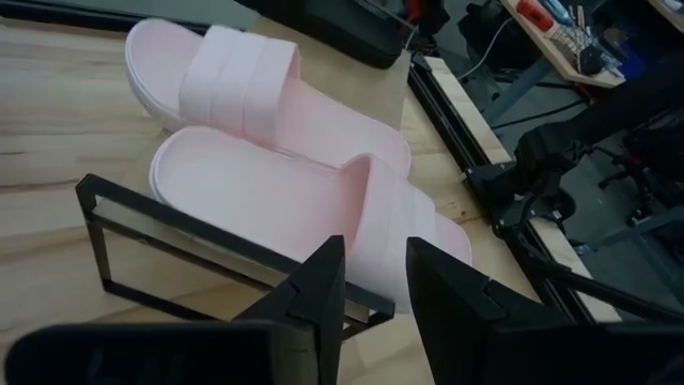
Prompt: Does the pink slide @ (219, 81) appear somewhere other than left of the photo's centre?
Response: no

Prompt: Is the pink slide closer to the right or left edge of the photo?
Response: left

